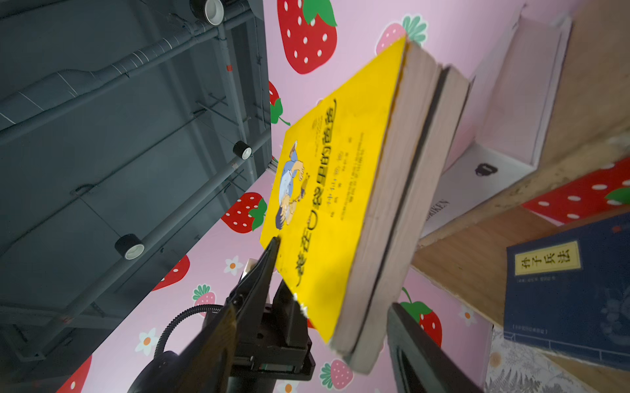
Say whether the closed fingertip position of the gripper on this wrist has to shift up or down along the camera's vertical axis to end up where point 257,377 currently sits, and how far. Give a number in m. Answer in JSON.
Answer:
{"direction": "down", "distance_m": 0.096}

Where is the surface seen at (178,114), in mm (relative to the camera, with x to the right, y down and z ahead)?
(-1655, -904, 2733)

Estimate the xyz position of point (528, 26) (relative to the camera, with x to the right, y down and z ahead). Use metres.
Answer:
(0.194, -0.139, 0.197)

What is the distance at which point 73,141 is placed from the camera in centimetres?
195.7

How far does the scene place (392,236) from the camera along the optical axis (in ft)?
0.332

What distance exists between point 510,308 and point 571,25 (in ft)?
1.092

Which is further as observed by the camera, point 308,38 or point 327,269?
point 308,38

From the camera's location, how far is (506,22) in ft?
1.041

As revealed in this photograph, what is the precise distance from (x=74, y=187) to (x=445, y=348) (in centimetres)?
308.3

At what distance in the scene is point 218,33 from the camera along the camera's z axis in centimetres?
182.7

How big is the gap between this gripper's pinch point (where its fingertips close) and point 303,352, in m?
0.128

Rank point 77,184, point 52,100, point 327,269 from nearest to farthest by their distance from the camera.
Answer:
point 327,269
point 52,100
point 77,184

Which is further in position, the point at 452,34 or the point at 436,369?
the point at 452,34

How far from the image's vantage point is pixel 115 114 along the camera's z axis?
215.1cm

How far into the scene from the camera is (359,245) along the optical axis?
3.95 inches

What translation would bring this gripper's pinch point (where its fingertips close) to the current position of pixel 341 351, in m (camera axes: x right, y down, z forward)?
(0.015, 0.018, 0.007)

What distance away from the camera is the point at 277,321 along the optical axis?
206mm

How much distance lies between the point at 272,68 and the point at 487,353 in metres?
1.008

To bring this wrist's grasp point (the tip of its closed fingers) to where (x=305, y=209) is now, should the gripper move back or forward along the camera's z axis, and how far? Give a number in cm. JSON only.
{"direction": "forward", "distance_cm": 7.4}

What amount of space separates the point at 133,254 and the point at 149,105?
1.480 metres

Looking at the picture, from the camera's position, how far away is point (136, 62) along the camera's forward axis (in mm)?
1431

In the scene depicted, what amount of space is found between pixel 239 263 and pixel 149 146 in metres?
2.572

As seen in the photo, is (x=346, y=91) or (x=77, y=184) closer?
(x=346, y=91)

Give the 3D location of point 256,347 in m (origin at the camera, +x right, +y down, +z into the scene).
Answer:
(-0.045, 0.119, 0.180)

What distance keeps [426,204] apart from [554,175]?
9.3 cm

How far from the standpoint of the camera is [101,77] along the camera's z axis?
4.344ft

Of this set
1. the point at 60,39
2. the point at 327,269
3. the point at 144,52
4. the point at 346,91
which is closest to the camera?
the point at 327,269
